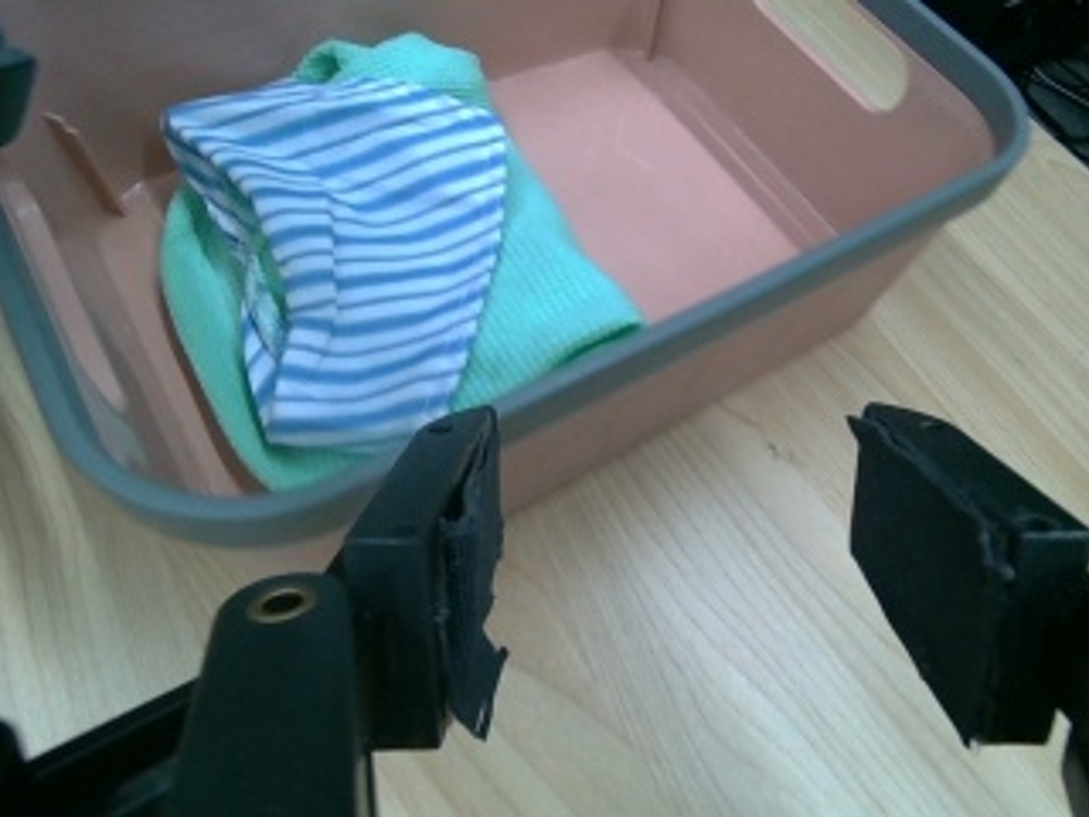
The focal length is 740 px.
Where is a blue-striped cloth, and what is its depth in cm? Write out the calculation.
Location: (342, 171)
Opposite edges: (245, 286), (503, 199)
Apparent size = √((503 - 245)² + (286 - 199)²) = 272 px
Physical size ≈ 8.4 cm
Distance = focal length × physical size / apparent size = 740 × 8.4 / 272 = 22.9 cm
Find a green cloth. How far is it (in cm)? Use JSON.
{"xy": [559, 308], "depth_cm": 23.3}
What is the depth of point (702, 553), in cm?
23.2
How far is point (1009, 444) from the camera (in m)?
0.272
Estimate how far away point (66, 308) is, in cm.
16.3
